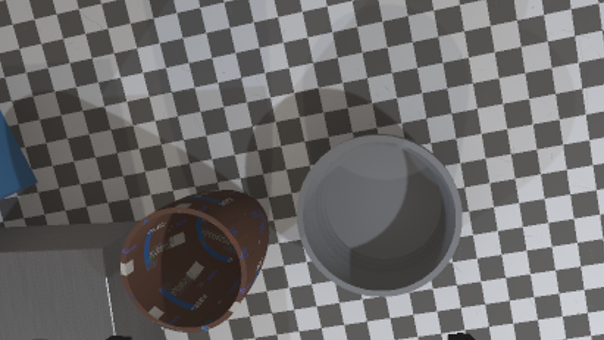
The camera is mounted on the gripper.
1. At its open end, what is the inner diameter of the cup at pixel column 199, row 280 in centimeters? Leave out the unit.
5.9
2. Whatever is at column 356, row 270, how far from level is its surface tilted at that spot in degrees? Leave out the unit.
78
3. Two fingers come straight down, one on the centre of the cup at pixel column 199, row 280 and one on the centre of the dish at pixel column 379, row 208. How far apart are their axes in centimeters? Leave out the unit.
9.4
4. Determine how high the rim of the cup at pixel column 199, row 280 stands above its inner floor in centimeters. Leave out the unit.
8.7
